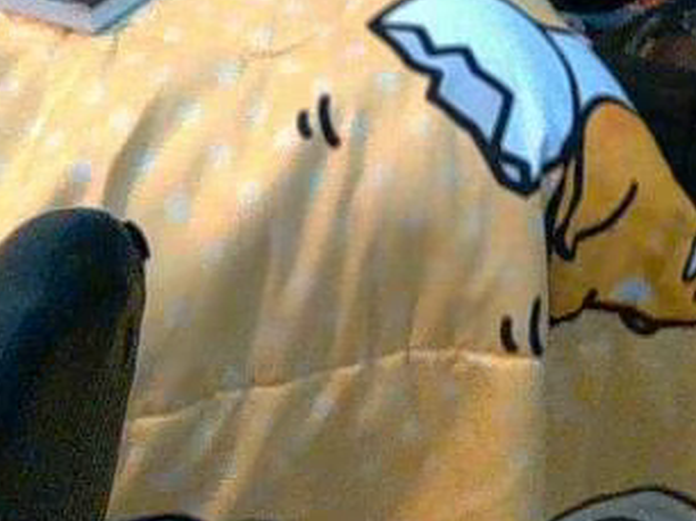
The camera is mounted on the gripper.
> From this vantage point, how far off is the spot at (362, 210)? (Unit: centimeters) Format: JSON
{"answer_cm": 40.3}
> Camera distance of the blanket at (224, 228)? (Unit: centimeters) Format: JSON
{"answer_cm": 39.2}
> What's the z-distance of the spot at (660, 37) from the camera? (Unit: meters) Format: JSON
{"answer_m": 1.100}
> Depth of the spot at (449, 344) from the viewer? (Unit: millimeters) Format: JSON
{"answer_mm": 428}
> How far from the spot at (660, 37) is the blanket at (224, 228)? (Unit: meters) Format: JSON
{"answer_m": 0.873}
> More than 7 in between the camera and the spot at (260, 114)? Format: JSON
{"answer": true}
